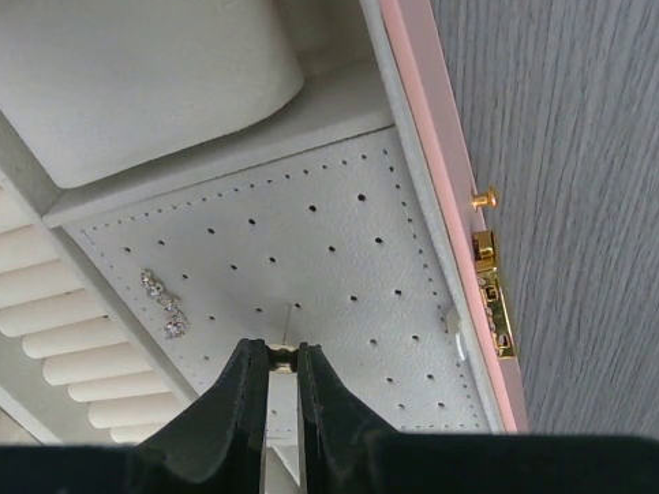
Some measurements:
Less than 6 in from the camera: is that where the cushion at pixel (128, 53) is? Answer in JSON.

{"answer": true}

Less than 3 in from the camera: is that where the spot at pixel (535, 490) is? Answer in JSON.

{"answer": true}

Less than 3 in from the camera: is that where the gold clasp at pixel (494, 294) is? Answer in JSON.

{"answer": false}

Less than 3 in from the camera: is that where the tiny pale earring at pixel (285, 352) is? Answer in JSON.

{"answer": false}

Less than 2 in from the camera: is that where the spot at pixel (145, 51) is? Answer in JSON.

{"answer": false}

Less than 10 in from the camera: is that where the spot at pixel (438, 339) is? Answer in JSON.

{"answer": true}

